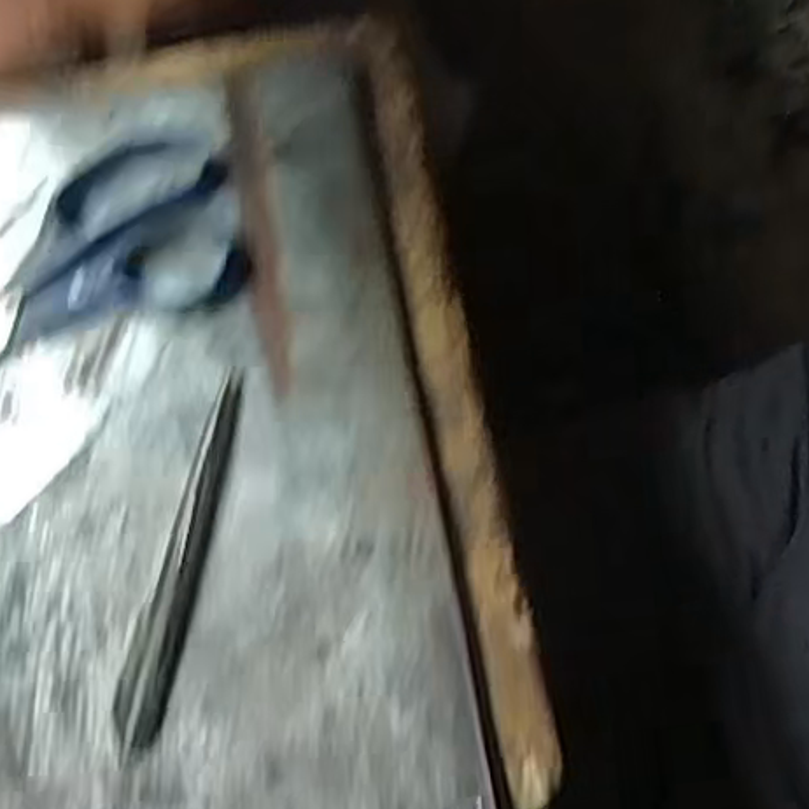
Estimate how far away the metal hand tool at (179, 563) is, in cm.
35.2
